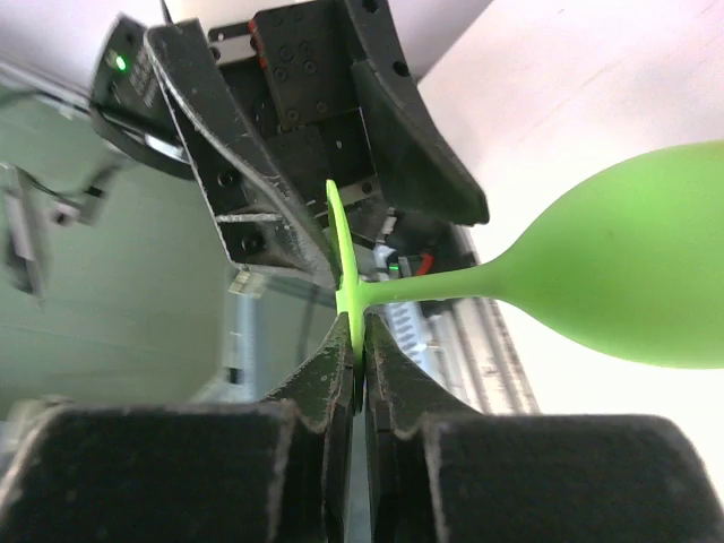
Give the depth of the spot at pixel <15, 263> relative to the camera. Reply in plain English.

The range from the camera to the spot at pixel <15, 263> is 56.3 cm.

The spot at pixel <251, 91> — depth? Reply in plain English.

Measured from the camera, the spot at pixel <251, 91> is 20.0 cm away.

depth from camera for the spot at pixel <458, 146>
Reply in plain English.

The depth of the spot at pixel <458, 146> is 52.6 cm.

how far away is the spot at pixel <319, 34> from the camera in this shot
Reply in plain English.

From the lens, the spot at pixel <319, 34> is about 19.9 cm away.

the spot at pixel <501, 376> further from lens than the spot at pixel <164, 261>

No

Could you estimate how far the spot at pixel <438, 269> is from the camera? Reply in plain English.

Measured from the camera, the spot at pixel <438, 269> is 47.8 cm away.

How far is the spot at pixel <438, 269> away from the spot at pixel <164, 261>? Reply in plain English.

Between the spot at pixel <438, 269> and the spot at pixel <164, 261>, the distance is 130.0 cm.

